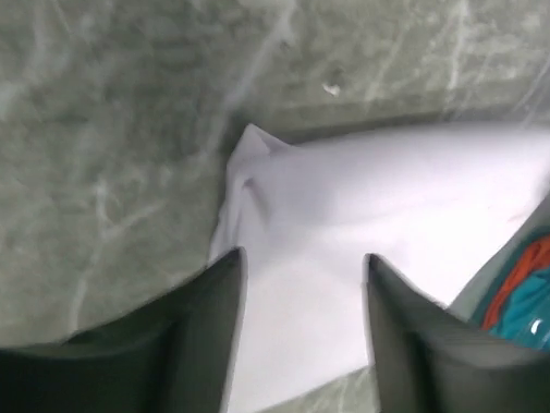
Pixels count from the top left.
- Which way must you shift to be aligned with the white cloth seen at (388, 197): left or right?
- right
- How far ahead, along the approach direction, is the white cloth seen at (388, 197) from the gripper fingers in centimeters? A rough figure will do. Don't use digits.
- seven centimetres
